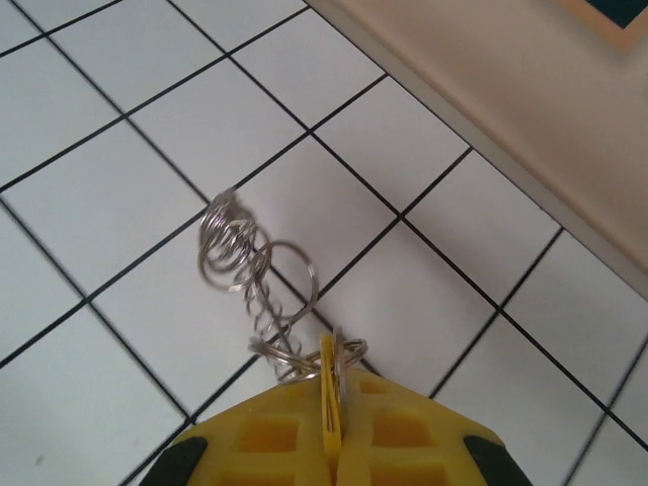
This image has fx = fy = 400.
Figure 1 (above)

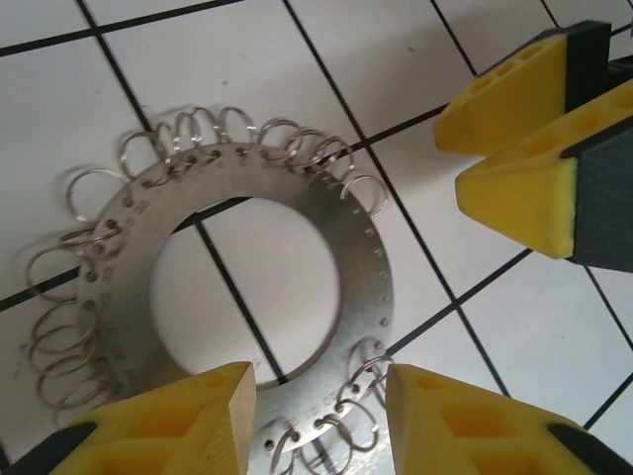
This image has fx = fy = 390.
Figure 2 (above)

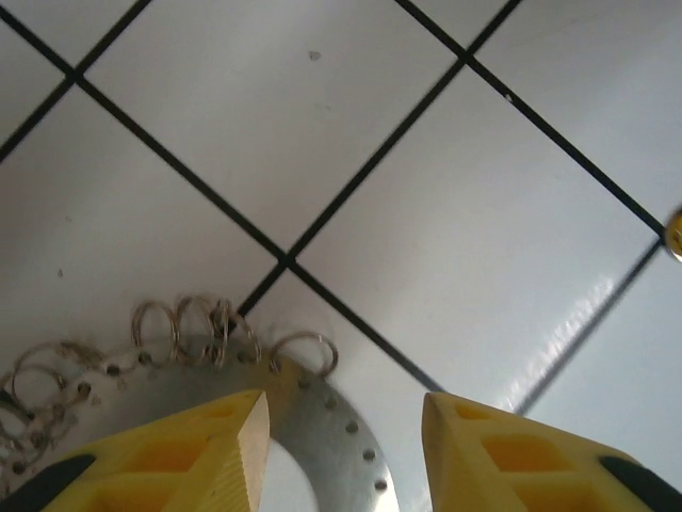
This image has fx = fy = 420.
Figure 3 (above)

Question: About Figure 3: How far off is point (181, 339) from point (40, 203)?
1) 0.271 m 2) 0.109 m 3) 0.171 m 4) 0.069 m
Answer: 4

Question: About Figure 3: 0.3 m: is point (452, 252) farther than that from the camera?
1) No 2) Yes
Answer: 1

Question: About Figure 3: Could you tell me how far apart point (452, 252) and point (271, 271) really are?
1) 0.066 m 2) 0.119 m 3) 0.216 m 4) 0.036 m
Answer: 1

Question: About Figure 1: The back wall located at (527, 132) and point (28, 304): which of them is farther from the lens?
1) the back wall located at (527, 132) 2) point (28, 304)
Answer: 1

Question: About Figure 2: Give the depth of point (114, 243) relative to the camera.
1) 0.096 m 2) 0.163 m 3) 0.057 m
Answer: 2

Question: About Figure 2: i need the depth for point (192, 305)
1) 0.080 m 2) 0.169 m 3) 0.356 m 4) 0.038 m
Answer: 2

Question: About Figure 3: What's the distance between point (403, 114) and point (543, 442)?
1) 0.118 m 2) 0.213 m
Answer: 1

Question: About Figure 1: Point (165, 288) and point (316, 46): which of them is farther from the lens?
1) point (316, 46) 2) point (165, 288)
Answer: 1

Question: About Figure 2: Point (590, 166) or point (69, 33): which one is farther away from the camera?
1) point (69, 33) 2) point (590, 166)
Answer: 1

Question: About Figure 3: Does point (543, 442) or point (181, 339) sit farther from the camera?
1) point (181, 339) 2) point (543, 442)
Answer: 1

